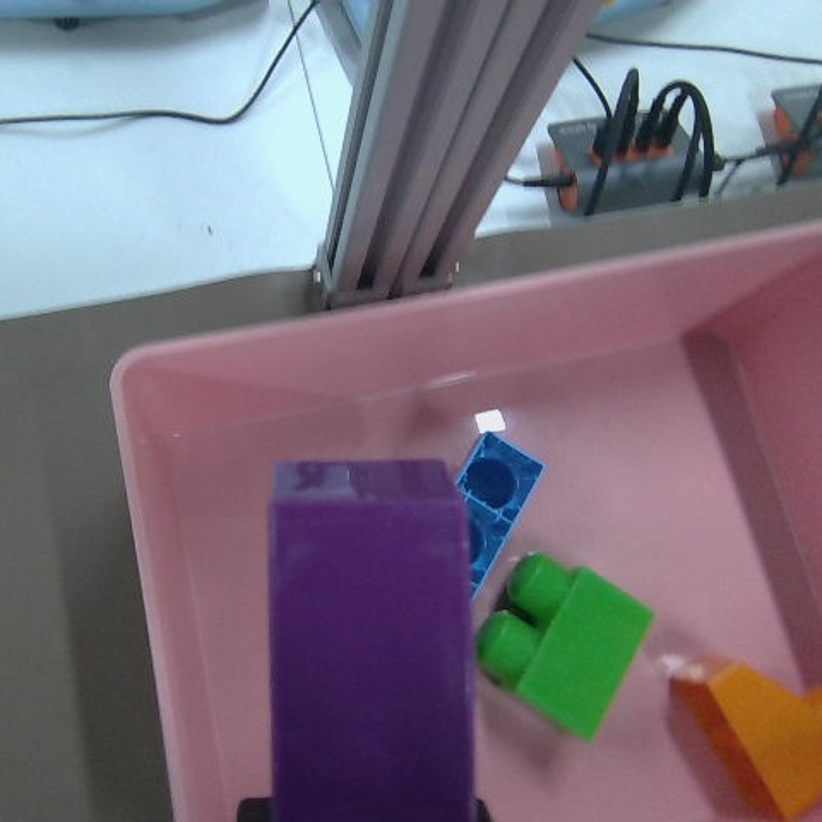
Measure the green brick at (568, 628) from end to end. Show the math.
Physical span ≈ 6.0 cm
Endpoints: (527, 701), (599, 576)
Apparent span = √((599 - 527)² + (701 - 576)²) = 144 px
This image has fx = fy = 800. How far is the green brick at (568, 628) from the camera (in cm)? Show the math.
Distance from the camera = focal length · physical span / apparent span = 800 · 6.0 / 144 = 33.3 cm
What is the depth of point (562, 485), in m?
0.371
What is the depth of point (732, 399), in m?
0.387
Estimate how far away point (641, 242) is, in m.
0.431
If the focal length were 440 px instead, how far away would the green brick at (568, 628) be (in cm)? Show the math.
Distance from the camera = focal length · physical span / apparent span = 440 · 6.0 / 144 = 18.3 cm
